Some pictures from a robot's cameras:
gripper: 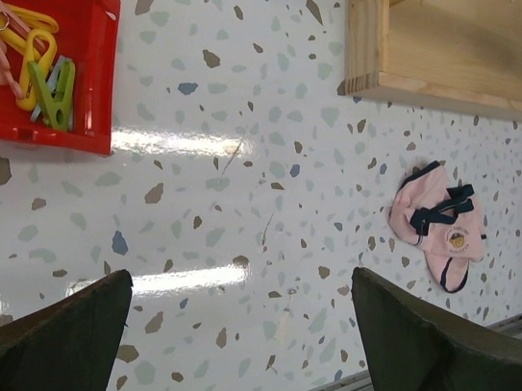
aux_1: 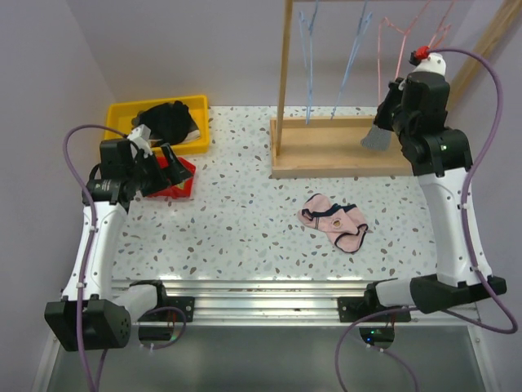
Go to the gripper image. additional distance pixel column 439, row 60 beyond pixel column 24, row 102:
270 millimeters
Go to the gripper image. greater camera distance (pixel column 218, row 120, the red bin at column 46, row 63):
pixel column 218, row 120
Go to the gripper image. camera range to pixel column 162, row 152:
341 millimeters
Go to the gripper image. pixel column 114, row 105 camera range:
319 millimeters
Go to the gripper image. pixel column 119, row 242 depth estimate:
324 millimeters
